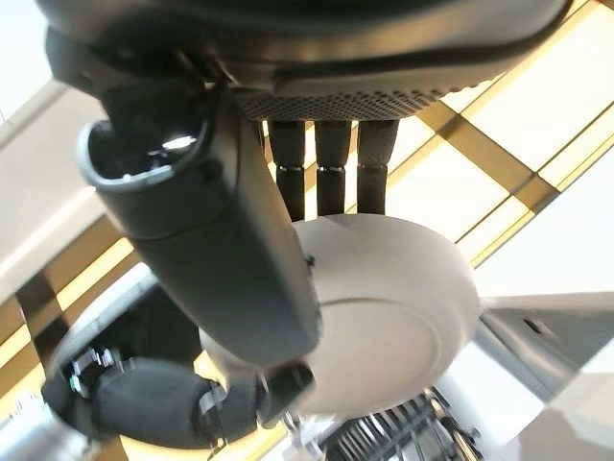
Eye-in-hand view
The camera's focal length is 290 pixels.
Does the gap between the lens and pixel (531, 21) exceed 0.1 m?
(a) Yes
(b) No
(b)
